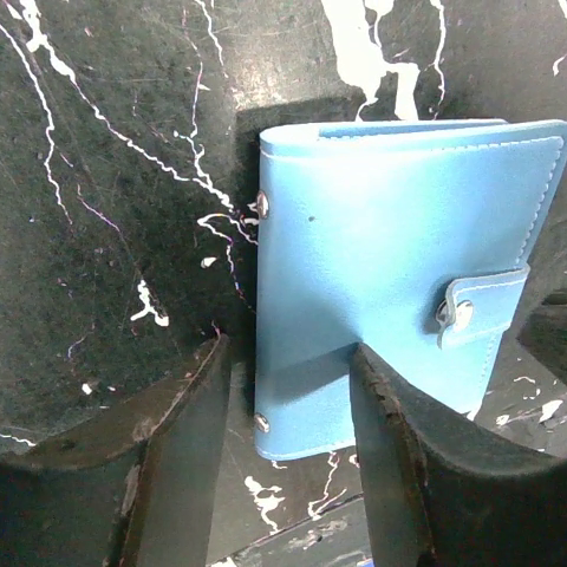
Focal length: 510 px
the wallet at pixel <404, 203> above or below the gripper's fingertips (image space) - above
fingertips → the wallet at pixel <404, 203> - 0.055 m
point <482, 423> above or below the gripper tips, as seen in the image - below
